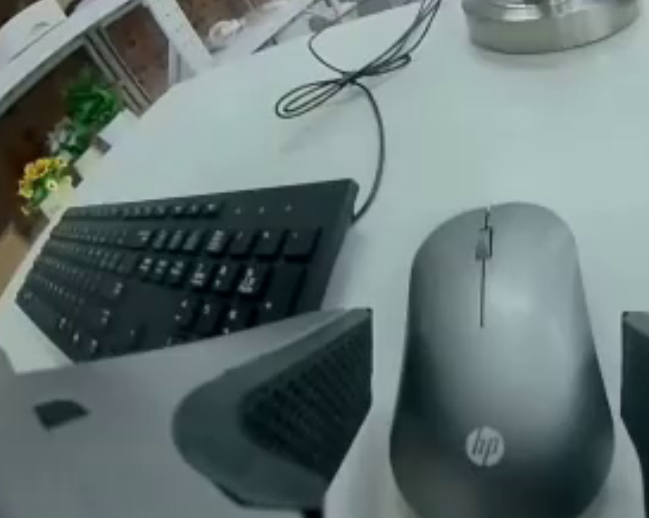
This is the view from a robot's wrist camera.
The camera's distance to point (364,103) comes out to 27 centimeters.
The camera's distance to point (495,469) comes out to 7 centimeters.
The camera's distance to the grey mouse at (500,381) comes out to 8 centimeters.
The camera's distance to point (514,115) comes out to 17 centimeters.
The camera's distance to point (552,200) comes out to 14 centimeters.
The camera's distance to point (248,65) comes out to 50 centimeters.
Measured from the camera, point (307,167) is 26 centimeters away.
